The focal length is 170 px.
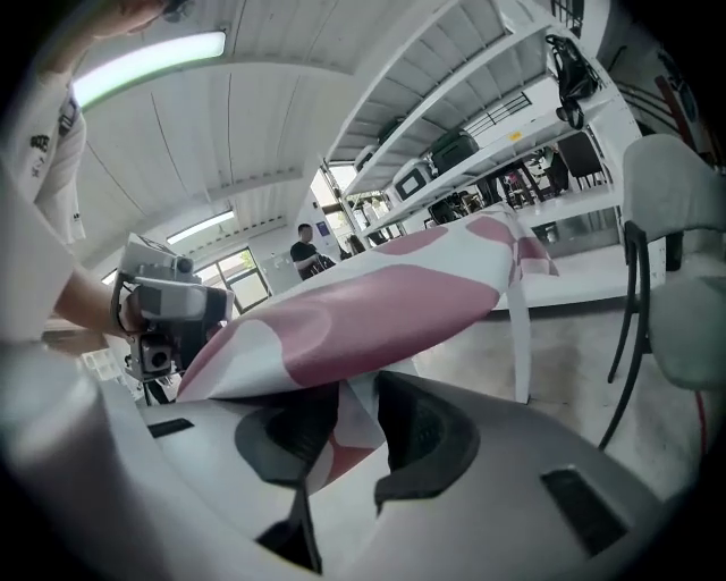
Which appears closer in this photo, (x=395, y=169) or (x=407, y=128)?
(x=407, y=128)

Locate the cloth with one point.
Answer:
(374, 308)

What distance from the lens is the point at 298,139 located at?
2052mm

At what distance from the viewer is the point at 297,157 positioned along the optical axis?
245.0cm

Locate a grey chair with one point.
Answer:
(681, 228)

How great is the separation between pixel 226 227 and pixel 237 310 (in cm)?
203.2

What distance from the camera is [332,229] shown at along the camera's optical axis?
17.239 feet

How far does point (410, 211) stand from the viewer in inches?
54.58

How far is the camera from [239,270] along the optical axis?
3928 millimetres

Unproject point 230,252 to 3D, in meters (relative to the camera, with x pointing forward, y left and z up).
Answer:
(3.836, 3.387, 0.864)

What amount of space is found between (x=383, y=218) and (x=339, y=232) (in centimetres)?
434.7

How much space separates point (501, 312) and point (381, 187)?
1.718 metres

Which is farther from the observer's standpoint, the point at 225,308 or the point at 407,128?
the point at 407,128

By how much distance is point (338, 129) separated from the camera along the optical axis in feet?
6.383

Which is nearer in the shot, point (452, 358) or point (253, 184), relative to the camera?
point (452, 358)

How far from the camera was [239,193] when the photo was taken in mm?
2231

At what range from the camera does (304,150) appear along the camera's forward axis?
235.9 cm

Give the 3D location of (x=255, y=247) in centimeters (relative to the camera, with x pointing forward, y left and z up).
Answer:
(402.5, 272.0, 97.8)

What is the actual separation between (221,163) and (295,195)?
6.156ft
